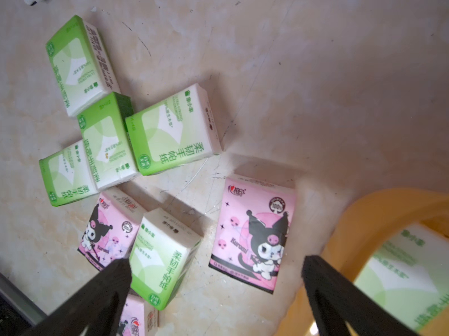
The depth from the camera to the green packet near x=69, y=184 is 19.8 cm.
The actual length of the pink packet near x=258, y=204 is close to 7.3 cm.
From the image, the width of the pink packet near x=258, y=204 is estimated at 5.0 cm.
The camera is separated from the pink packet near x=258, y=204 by 13.7 cm.
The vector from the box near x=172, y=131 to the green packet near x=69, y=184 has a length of 13.4 cm.
